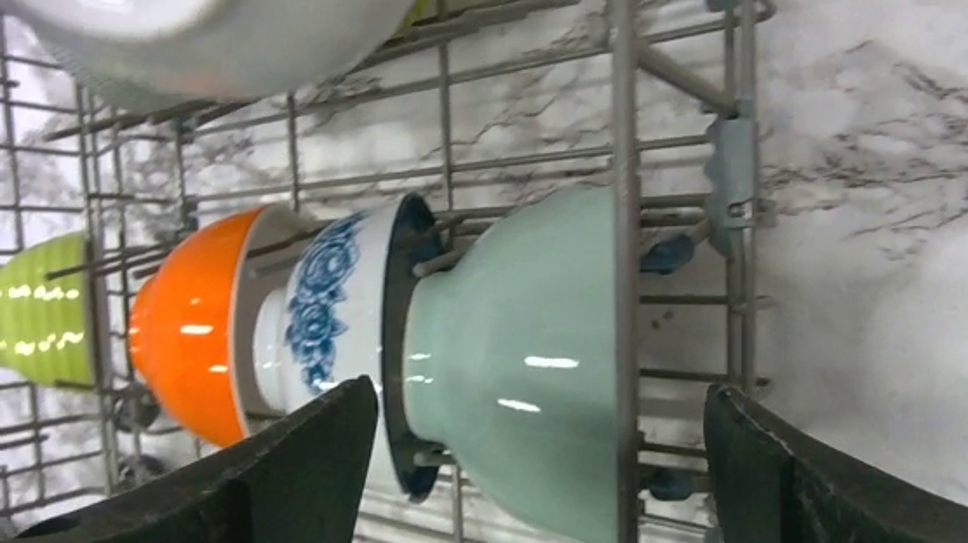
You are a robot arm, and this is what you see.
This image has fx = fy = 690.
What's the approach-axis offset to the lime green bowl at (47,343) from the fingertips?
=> 0.159 m
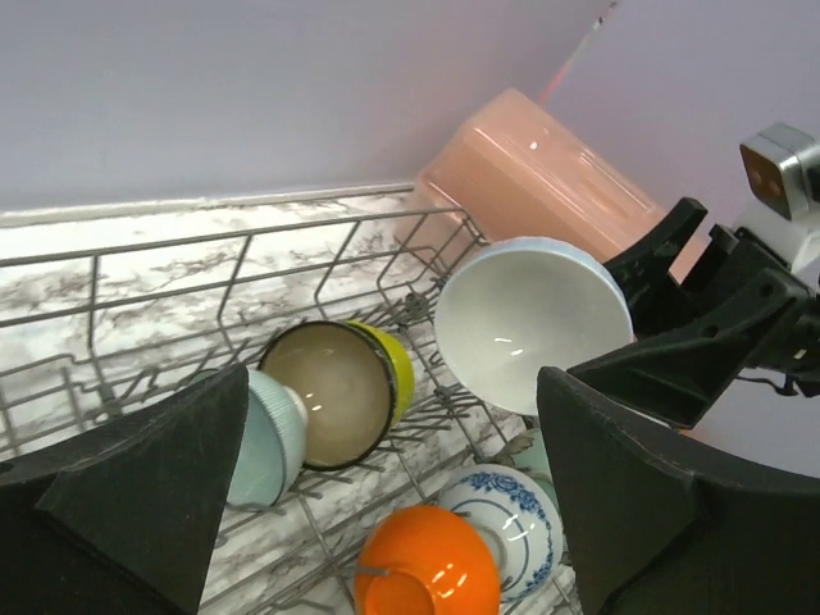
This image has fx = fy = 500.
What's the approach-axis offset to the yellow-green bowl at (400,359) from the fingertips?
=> 0.170 m
